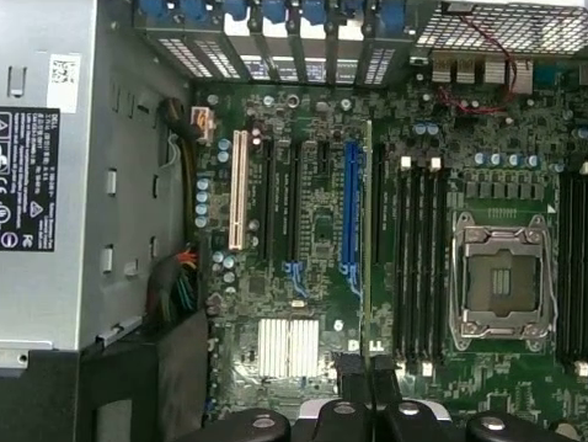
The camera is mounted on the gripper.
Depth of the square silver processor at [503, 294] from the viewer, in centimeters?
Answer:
36.2 centimeters
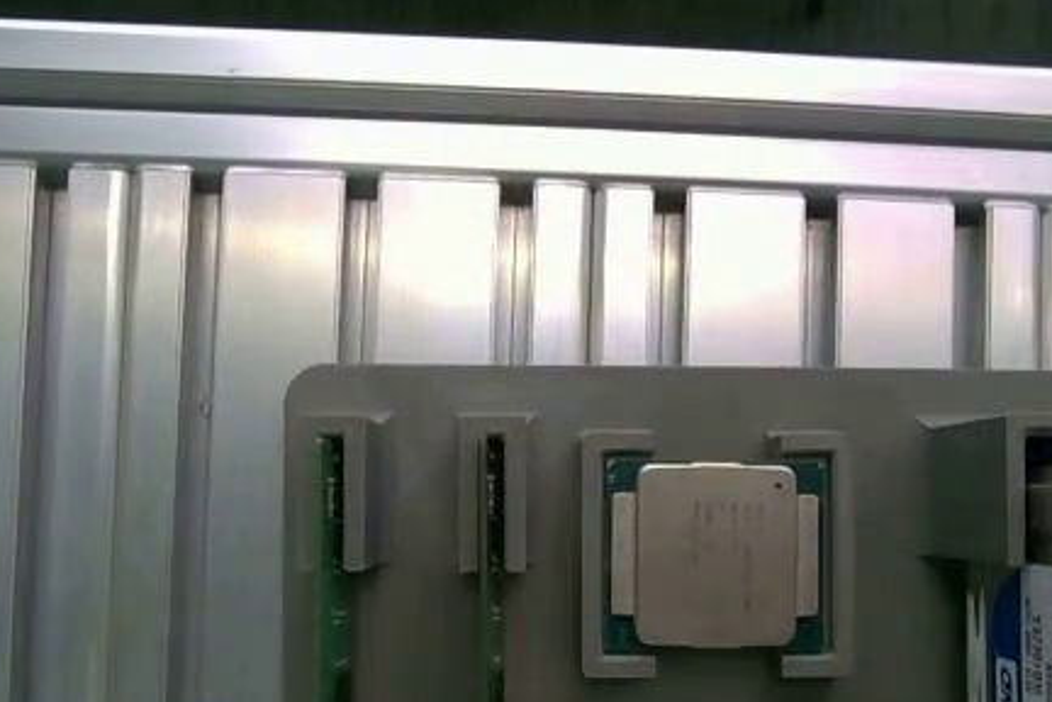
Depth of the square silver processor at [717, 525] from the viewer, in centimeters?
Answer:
22.5 centimeters
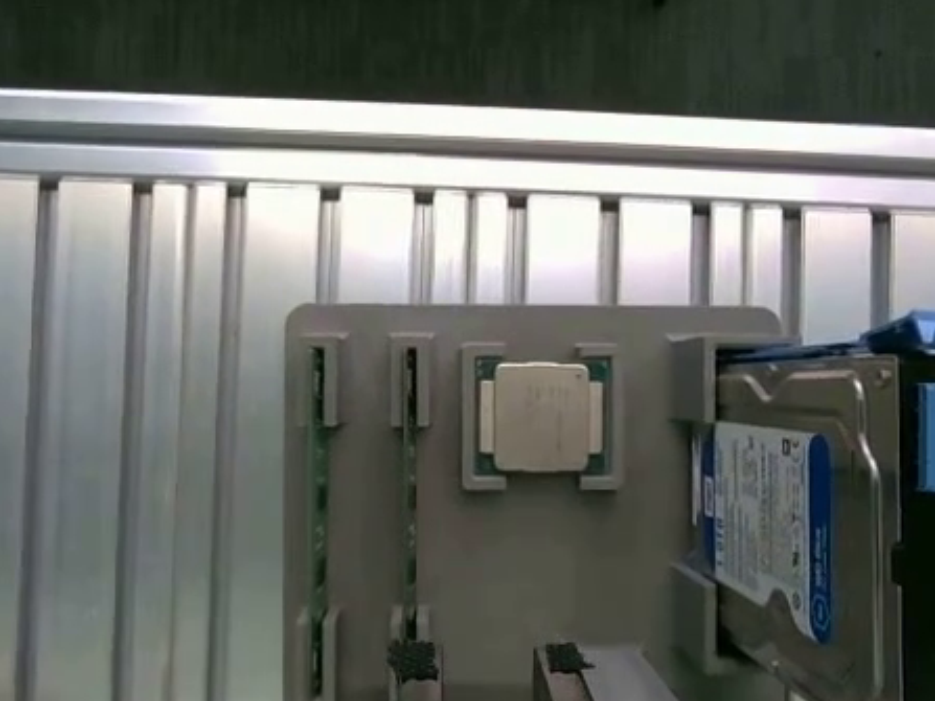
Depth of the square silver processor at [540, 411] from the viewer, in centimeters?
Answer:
32.9 centimeters
